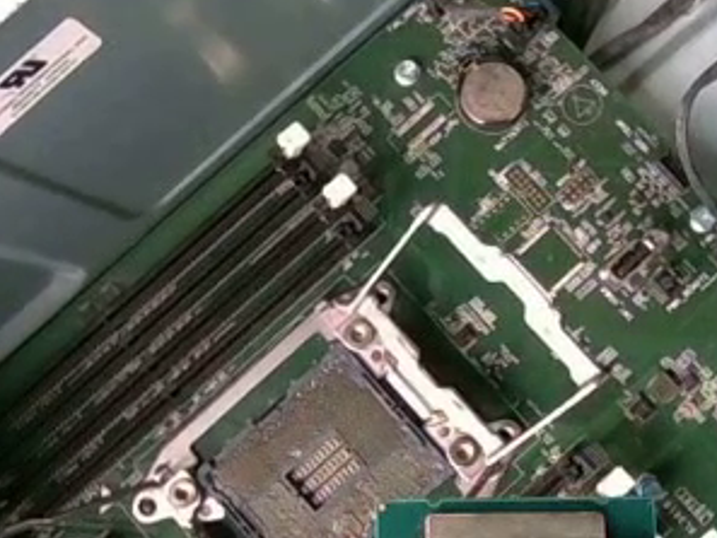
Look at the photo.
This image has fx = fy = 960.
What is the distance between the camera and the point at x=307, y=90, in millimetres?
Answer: 300 mm.
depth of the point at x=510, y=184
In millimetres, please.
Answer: 289 mm.
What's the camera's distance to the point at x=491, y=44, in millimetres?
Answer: 293 mm.
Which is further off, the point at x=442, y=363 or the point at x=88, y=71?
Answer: The point at x=442, y=363.
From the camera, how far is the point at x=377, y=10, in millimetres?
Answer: 292 mm.
